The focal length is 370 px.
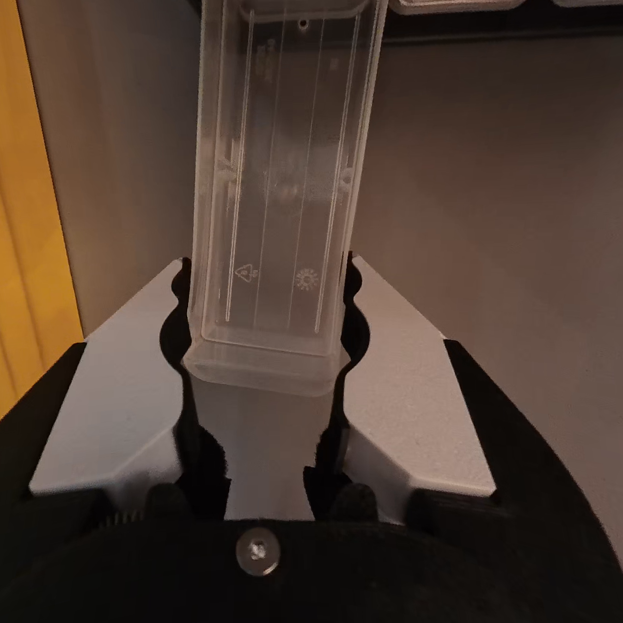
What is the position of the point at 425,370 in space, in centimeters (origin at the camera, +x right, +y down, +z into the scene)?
(2.4, 1.2, 8.7)

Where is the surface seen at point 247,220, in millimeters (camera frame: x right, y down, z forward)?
(-27, -38, 148)

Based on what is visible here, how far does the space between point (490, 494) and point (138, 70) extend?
239mm

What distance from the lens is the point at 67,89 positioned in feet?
0.622

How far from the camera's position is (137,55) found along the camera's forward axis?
185mm

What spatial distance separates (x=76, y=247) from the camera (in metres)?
0.223

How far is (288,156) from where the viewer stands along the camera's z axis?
14.0cm

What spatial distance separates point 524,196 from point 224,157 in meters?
0.174

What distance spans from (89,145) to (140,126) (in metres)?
0.034

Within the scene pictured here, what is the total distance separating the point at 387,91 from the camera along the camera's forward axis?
0.648 ft

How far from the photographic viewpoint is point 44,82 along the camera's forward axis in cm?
18.8

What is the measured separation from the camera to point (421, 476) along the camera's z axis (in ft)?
0.220

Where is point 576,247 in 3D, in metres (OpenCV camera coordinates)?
(0.149, -0.039, 0.232)

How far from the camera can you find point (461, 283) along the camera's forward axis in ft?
0.783

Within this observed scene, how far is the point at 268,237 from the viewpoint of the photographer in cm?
15.1
